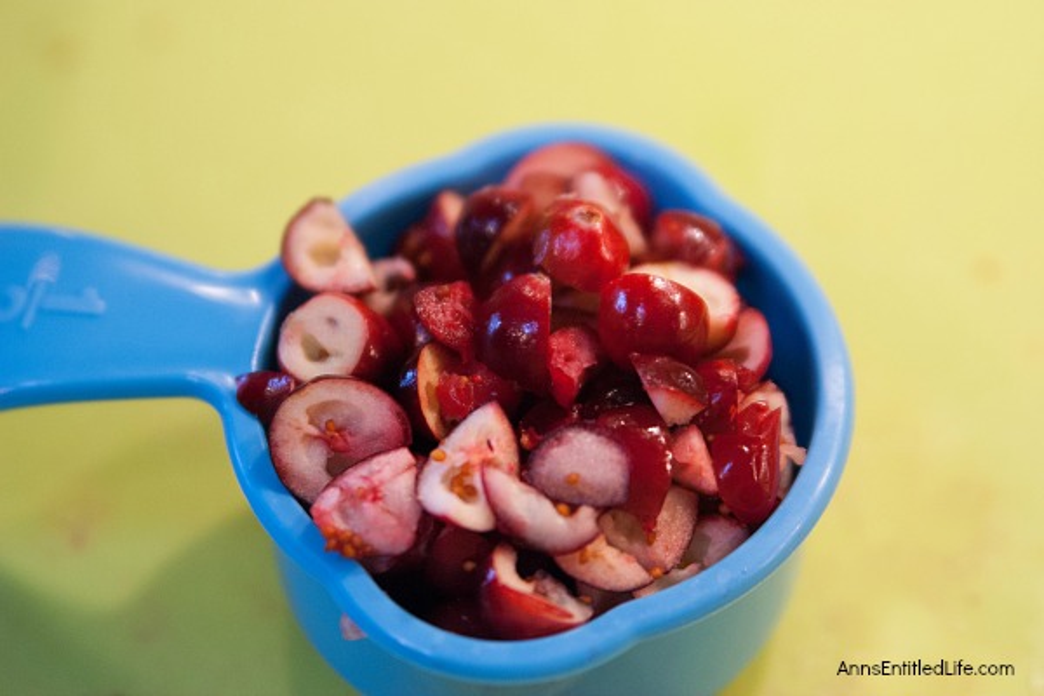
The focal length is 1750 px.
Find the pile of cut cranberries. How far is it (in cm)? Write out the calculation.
Pixel: (524, 399)
Edge pixels: (242, 383), (785, 409)
Span in pixels = sqrt((785 - 242)^2 + (409 - 383)^2) = 544 px
Physical span ≈ 6.1 cm
Depth = focal length * physical span / span in pixels = 1750 * 6.1 / 544 = 19.6 cm
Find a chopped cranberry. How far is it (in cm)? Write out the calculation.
Pixel: (517, 331)
Edge pixels: (517, 381), (519, 275)
Span in pixels = sqrt((519 - 517)^2 + (381 - 275)^2) = 106 px
Physical span ≈ 1.2 cm
Depth = focal length * physical span / span in pixels = 1750 * 1.2 / 106 = 19.8 cm
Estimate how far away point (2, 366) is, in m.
0.210
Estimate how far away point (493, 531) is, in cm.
18.9
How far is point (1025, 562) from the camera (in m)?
0.224
